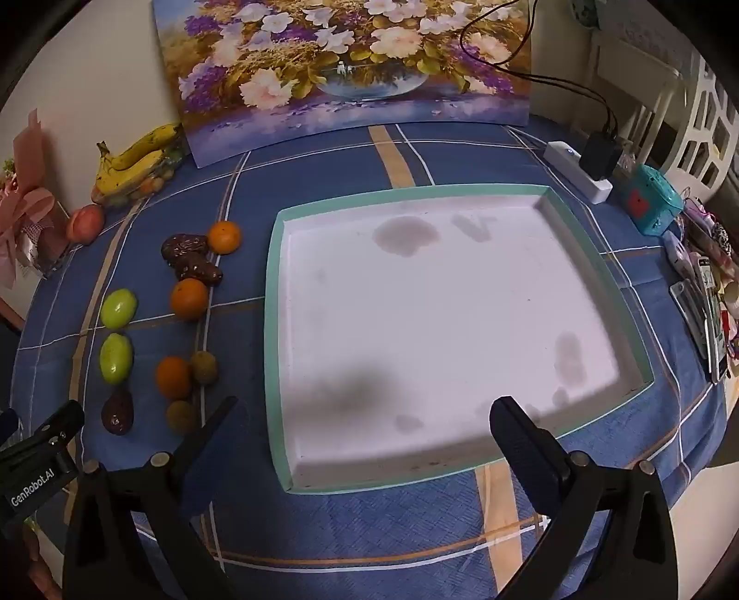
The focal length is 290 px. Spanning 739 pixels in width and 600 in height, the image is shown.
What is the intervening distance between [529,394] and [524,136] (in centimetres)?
42.6

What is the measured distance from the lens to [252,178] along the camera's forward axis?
1.030ft

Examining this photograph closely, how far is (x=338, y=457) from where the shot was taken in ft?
0.544

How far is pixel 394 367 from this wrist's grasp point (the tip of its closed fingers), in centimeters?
6.4

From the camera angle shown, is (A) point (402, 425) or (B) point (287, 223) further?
(B) point (287, 223)

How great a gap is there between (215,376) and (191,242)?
0.492 feet

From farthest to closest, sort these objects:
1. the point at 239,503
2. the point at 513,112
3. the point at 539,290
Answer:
the point at 513,112 > the point at 539,290 > the point at 239,503

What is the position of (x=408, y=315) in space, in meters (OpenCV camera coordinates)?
(0.029, -0.001, 0.209)

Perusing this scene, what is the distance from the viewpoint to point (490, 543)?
0.419ft

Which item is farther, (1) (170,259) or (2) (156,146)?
(2) (156,146)

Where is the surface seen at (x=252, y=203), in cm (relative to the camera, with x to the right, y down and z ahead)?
(-13.2, -13.0, 28.7)

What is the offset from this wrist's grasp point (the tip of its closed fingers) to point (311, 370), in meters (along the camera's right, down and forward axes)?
(-0.041, 0.001, 0.065)

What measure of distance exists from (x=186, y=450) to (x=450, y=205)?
27.7 centimetres

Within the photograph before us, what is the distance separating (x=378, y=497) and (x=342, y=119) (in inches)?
18.02

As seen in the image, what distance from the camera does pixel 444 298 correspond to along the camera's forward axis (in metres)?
0.214

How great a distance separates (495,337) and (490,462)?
9.4cm

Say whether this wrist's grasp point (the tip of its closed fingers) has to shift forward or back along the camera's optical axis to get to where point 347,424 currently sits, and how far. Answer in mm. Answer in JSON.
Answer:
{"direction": "forward", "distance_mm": 46}

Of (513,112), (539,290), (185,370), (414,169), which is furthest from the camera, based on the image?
(513,112)

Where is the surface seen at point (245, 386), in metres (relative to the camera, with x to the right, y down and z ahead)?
(-0.092, 0.052, 0.193)

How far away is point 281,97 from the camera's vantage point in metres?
0.306

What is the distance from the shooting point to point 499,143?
33.2 cm

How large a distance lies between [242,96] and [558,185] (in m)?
0.463

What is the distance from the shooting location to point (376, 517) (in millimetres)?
146

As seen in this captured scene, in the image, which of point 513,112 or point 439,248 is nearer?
point 439,248

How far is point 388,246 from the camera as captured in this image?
24.1 cm

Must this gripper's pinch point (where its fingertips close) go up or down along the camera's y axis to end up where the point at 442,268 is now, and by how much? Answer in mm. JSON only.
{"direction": "up", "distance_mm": 77}

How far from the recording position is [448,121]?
36.2 cm
